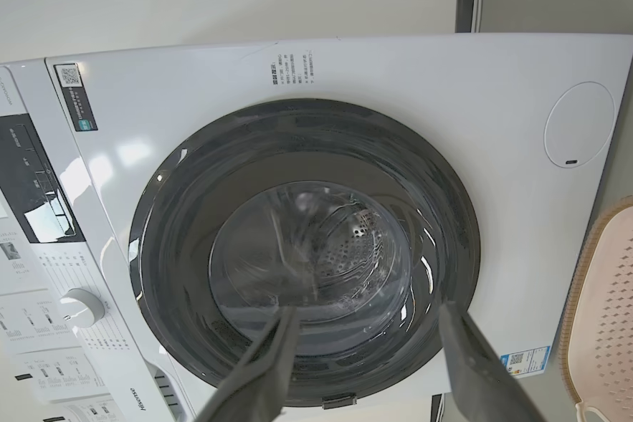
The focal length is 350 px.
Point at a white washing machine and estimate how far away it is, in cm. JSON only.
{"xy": [351, 178], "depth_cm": 45.1}
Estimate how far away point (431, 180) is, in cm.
45.4
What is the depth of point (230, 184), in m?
0.43
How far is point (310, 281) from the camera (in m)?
0.58
